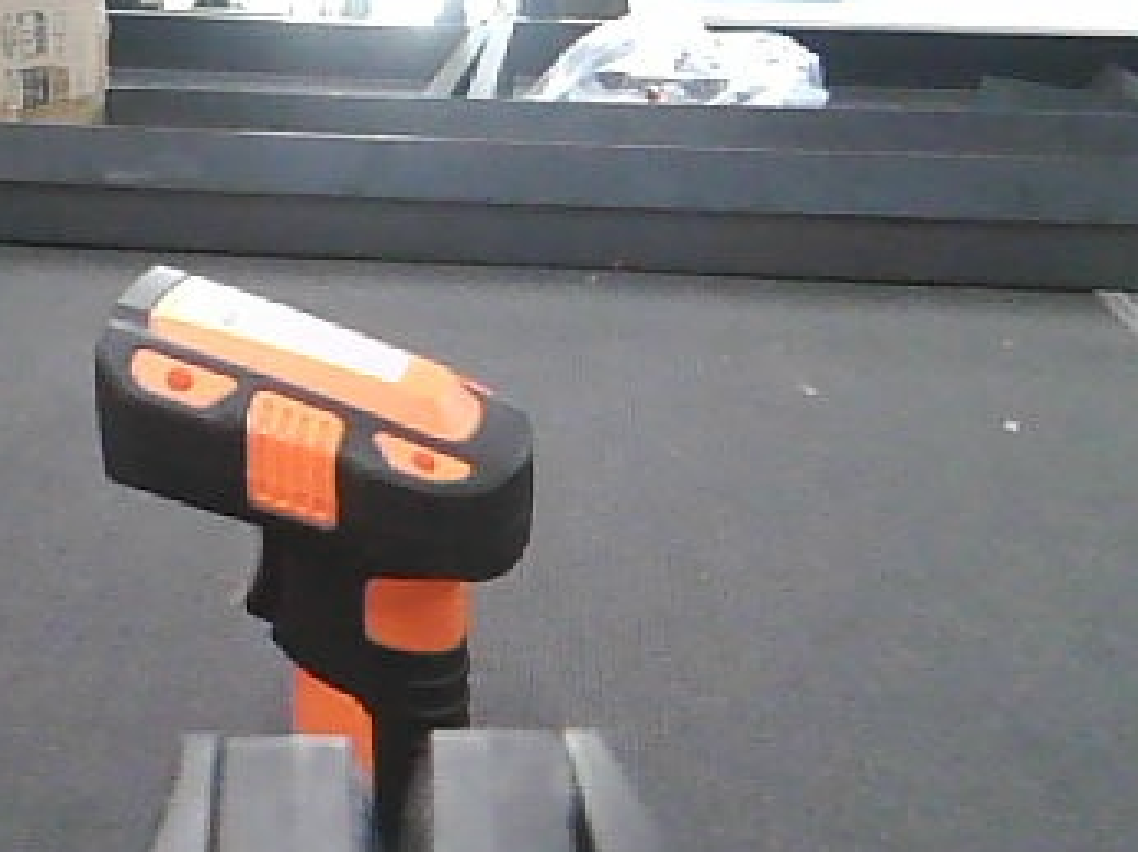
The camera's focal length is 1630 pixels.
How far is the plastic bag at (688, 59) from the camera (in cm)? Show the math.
Actual size ≈ 27.0 cm
Opposite edges: (561, 56), (821, 63)
Size in pixels = √((821 − 561)² + (63 − 56)²) = 260 px
Depth = focal length × actual size / size in pixels = 1630 × 27.0 / 260 = 169.3 cm
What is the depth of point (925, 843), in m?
0.49
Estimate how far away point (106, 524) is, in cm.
68.6
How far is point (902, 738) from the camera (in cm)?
54.1
